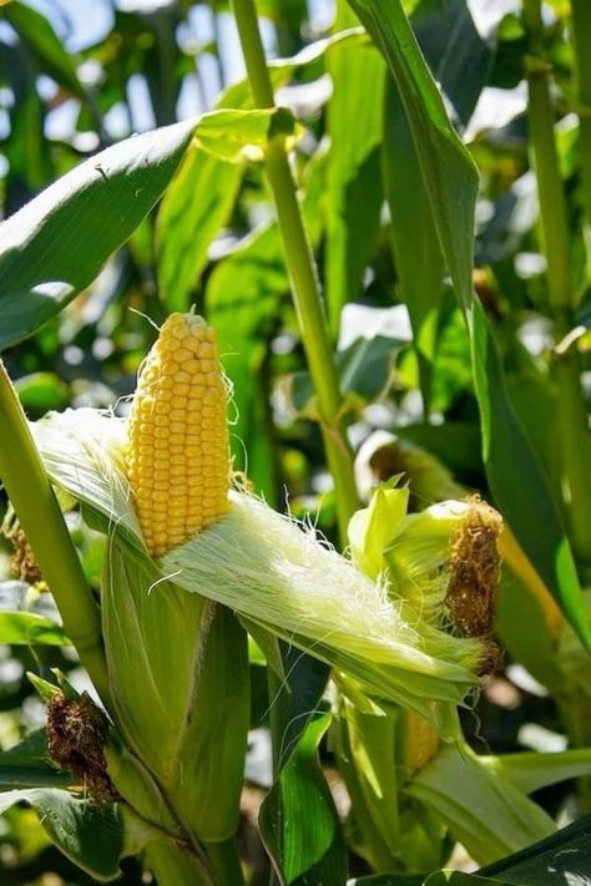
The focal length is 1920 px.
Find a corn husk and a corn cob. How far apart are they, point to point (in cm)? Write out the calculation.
Corn husk: at (273, 578), depth ~ 94.4 cm
Corn cob: at (180, 436), depth ~ 93.1 cm
Gap across the image ~ 8.3 cm
Depth gap = 94.4 - 93.1 = 1.3 cm
Total distance = sqrt(gap across the image**2 + depth gap**2) = sqrt(8.3**2 + 1.3**2) = 8.4 cm
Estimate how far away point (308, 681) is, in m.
0.98
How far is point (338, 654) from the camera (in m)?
0.94
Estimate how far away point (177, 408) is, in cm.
93.0
